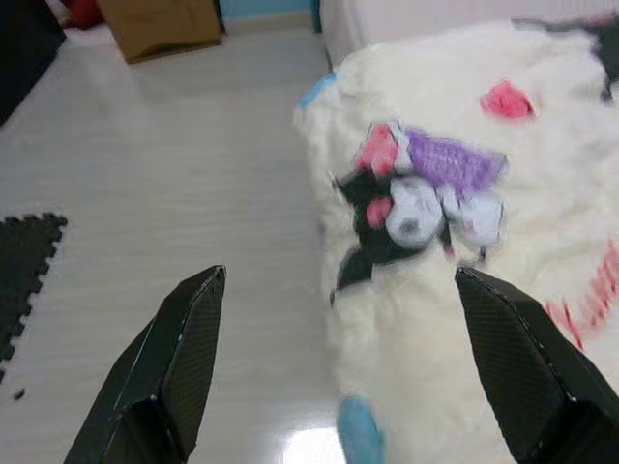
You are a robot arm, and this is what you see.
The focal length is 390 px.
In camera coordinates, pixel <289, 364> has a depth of 31.9 inches.
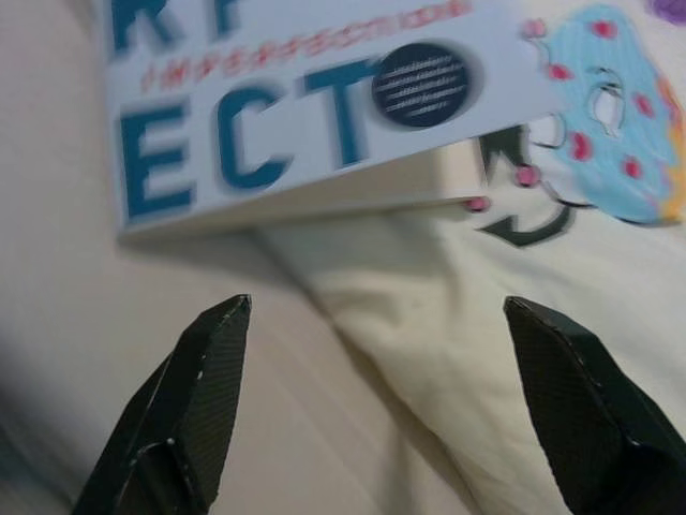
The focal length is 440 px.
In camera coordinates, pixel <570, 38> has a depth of 8.8 inches.
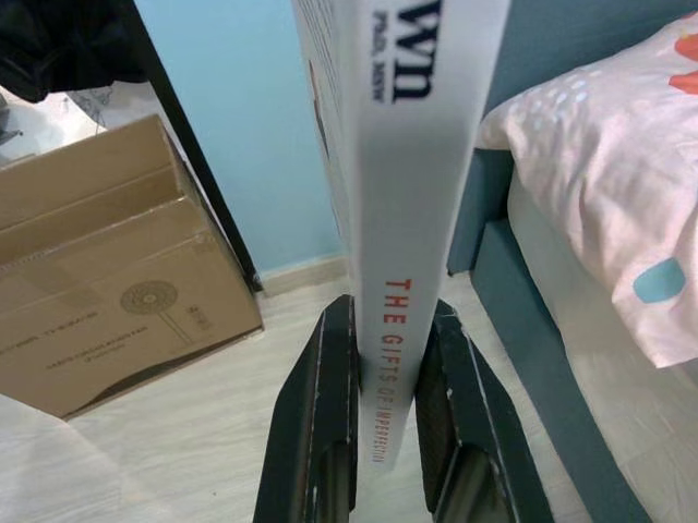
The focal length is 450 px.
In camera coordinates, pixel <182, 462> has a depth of 30.5 inches.
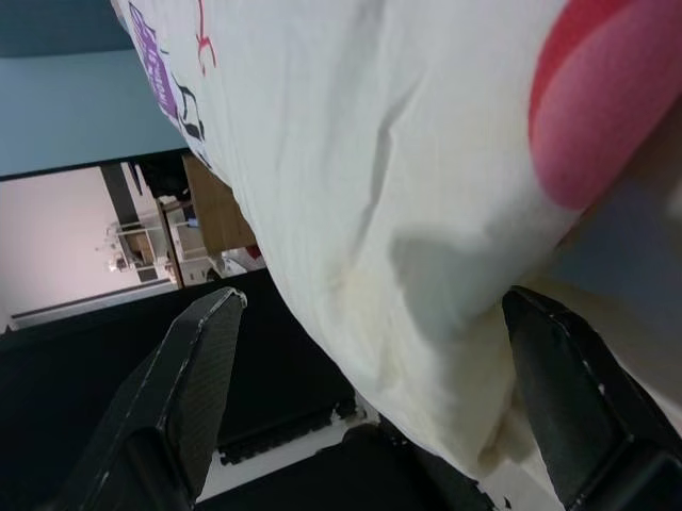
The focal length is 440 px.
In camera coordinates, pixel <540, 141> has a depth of 2.7 inches.
